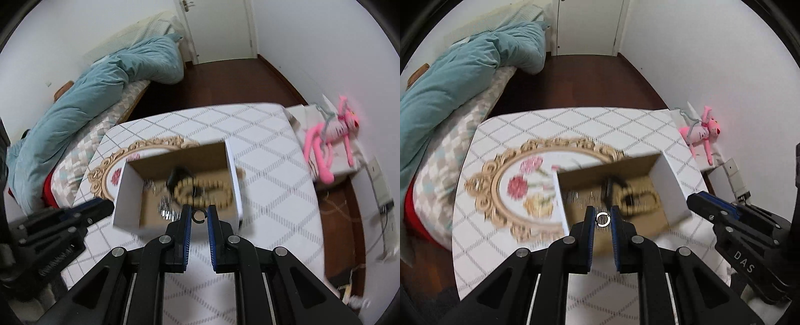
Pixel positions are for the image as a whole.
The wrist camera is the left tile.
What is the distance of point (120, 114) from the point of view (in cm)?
57.1

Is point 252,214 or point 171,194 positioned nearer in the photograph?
point 252,214

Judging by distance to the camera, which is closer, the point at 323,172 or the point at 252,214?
the point at 252,214

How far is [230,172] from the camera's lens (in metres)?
0.204

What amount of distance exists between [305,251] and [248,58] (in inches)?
91.52

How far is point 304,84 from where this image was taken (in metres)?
0.793

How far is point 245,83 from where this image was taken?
4.121 feet

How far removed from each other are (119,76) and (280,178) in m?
0.737

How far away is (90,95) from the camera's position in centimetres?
42.5

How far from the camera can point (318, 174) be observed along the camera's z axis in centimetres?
44.4

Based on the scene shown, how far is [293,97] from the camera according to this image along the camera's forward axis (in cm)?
102.5

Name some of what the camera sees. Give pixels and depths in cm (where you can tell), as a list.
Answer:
- wooden bead bracelet [215, 191]
- open cardboard box [126, 190]: 23.6 cm
- black bangle [179, 175]
- small dark open ring [199, 216]
- pink plush toy [327, 140]: 50.2 cm

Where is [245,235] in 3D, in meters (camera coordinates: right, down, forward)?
(0.069, 0.097, 0.208)

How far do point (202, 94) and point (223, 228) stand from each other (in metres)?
1.359

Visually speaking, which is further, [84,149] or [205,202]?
[84,149]

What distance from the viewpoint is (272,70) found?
1.321 meters

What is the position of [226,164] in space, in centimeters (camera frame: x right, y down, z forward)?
(4.8, -1.0, 26.7)

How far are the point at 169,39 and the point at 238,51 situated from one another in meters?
1.030
